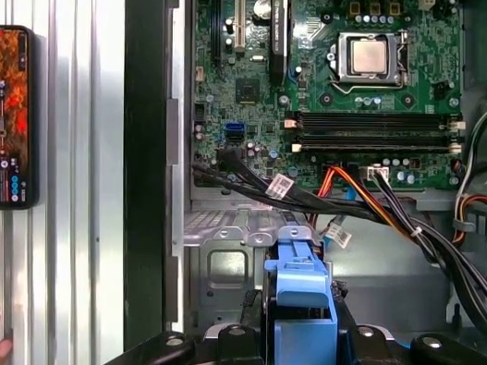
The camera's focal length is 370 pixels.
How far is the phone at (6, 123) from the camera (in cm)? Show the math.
Actual size ≈ 16.5 cm
Opposite edges: (6, 25), (6, 208)
Apparent size = 208 - 25 = 183 px
Depth = focal length * actual size / apparent size = 370 * 16.5 / 183 = 33.4 cm
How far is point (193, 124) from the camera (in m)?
0.318
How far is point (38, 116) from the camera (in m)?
0.336
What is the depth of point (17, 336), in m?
0.340
